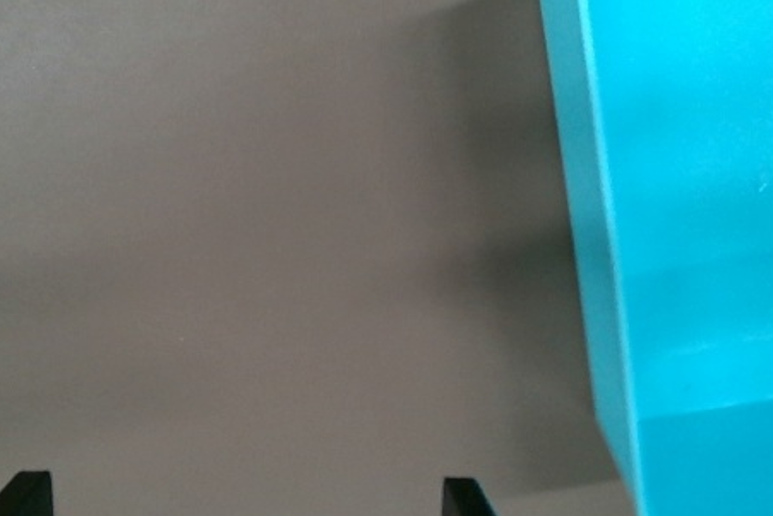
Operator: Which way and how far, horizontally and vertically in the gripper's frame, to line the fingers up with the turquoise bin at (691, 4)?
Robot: 0.223 m right, 0.167 m up.
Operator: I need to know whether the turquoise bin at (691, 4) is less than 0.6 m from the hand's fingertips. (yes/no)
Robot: Yes.
